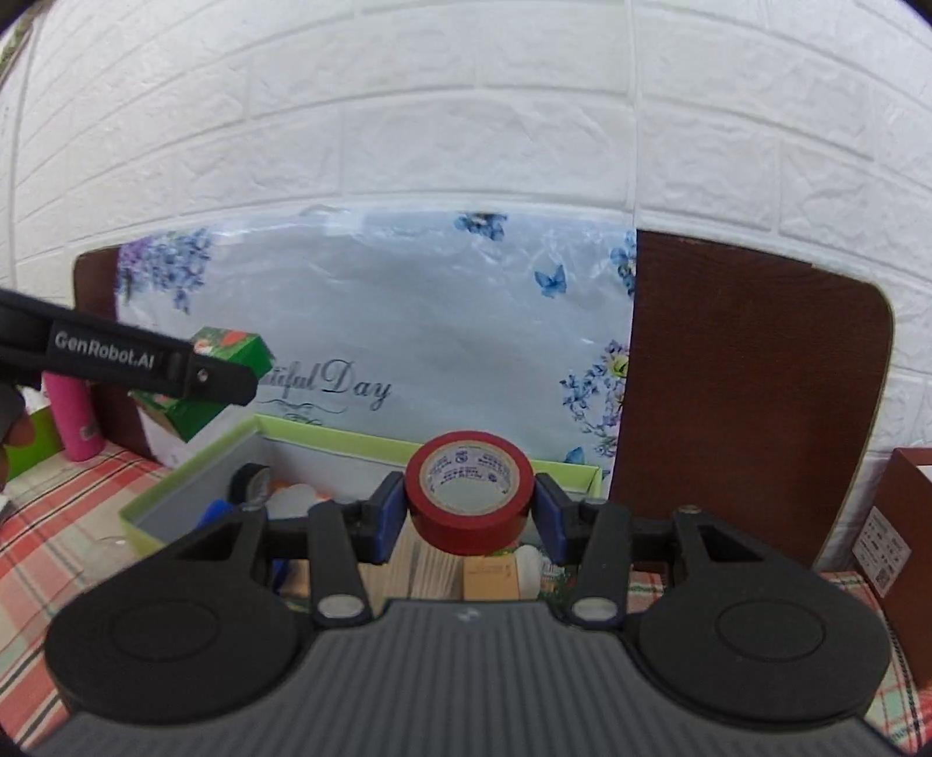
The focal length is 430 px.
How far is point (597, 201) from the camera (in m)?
0.247
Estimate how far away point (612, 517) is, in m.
0.087
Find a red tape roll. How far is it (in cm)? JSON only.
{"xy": [467, 482], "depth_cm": 13.4}
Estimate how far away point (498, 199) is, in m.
0.261
